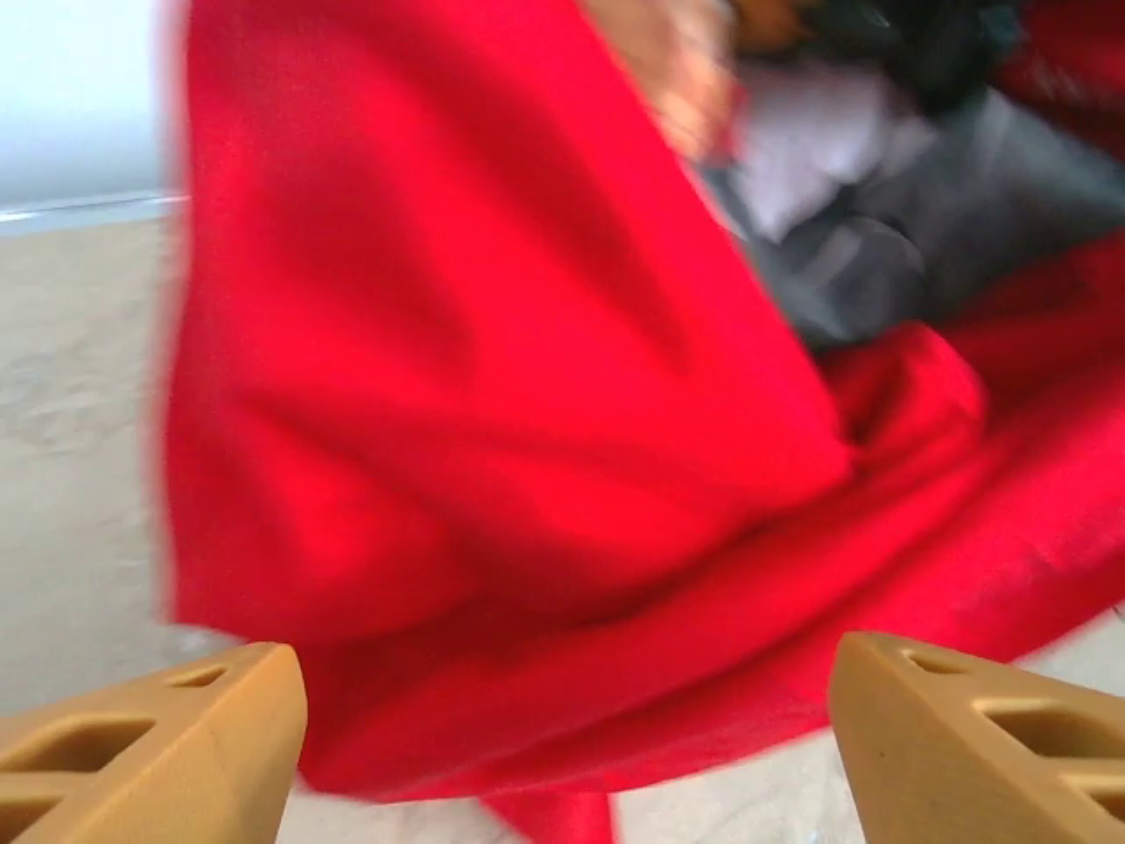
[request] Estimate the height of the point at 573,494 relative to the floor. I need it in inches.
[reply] 10.5
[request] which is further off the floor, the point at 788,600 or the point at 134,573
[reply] point at 788,600
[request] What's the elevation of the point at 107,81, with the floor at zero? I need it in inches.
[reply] 2.2
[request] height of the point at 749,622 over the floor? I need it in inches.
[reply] 10.4
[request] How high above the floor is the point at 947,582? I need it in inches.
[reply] 11.1
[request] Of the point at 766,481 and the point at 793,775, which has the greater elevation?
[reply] point at 766,481
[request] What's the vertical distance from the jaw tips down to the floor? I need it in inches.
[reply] 11.1
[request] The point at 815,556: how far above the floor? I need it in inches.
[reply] 10.9
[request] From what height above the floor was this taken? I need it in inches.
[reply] 14.6
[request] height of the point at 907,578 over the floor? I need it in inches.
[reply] 11.0
